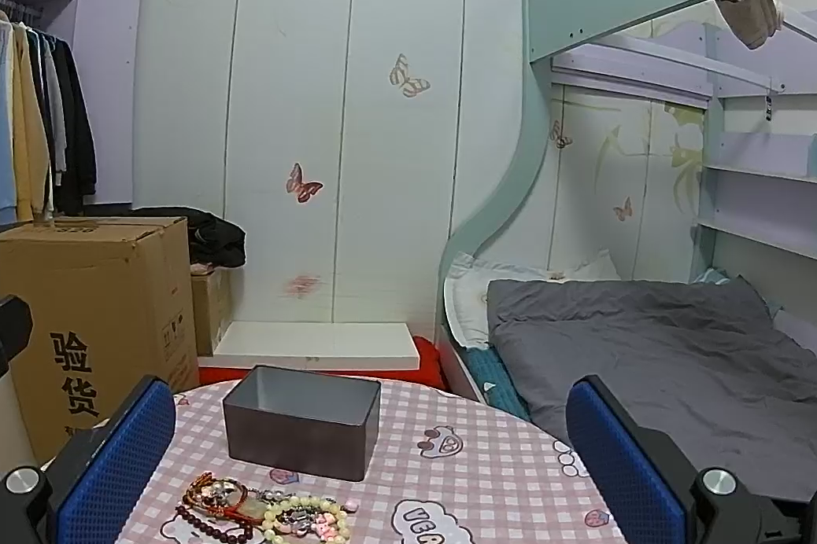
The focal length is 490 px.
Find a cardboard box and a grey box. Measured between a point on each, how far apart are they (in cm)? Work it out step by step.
Cardboard box: at (211, 288), depth ≈ 139.8 cm
Grey box: at (307, 423), depth ≈ 42.2 cm
Gap in the image plane ≈ 41.3 cm
Depth gap = 139.8 - 42.2 = 97.6 cm
Distance = √(gap in the image plane² + depth gap²) = √(41.3² + 97.6²) = 106.0 cm
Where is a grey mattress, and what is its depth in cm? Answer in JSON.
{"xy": [696, 359], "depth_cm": 105.6}
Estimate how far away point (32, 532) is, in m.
0.05
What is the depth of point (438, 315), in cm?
174.7
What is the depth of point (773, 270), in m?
1.35
